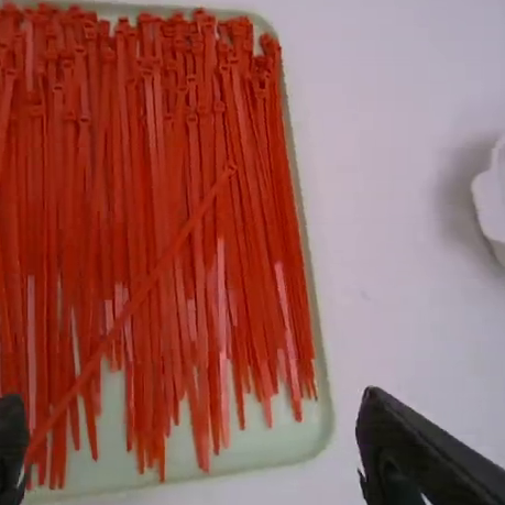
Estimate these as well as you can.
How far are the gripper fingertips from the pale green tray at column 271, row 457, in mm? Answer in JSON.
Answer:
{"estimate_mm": 255}
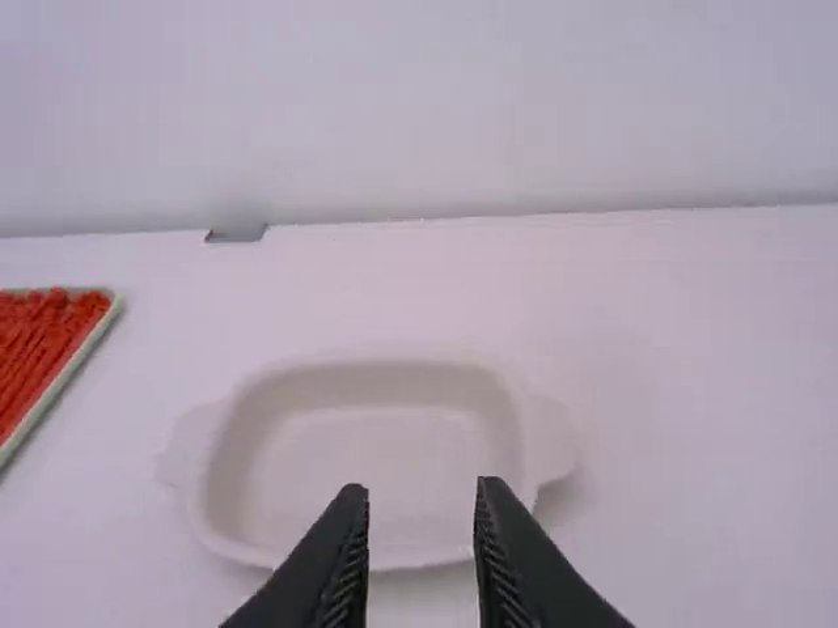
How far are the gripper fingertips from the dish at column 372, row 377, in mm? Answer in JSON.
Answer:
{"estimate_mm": 267}
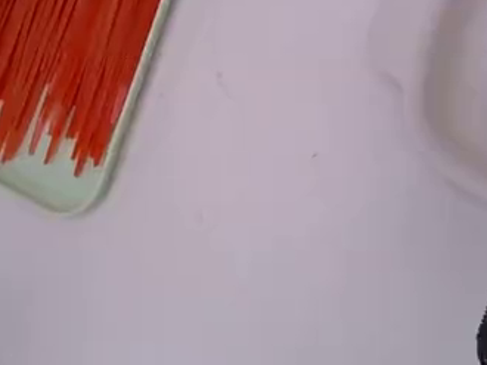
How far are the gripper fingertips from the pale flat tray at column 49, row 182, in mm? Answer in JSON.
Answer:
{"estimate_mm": 326}
